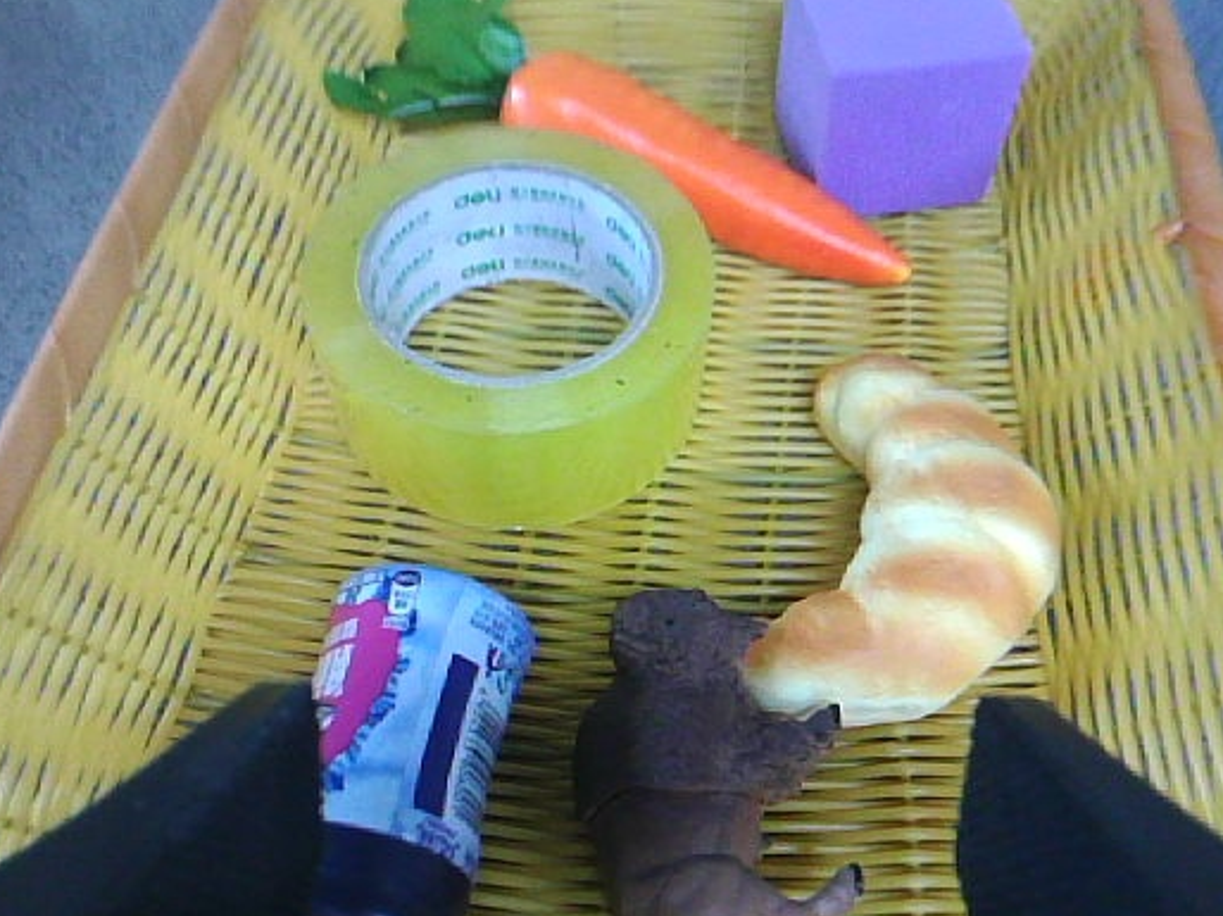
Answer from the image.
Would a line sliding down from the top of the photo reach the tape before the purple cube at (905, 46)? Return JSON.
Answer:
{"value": "no"}
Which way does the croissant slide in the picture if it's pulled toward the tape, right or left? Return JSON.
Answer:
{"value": "left"}
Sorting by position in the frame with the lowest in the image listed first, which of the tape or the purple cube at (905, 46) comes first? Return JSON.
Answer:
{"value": "the tape"}
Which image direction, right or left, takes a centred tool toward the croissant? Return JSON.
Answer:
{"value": "right"}
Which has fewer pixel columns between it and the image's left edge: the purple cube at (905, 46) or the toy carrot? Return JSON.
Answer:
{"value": "the toy carrot"}
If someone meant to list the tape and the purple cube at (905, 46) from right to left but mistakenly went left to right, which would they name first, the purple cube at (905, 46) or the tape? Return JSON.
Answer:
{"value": "the tape"}
